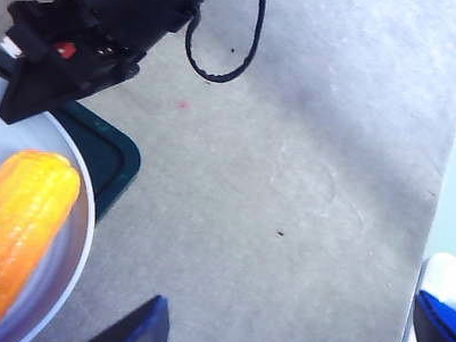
Q1. What lateral correction lines the TCP up with the corn?
A) left: 157mm
B) right: 157mm
A1. A

Q2. Estimate depth: the corn.
A) 278mm
B) 553mm
A2. A

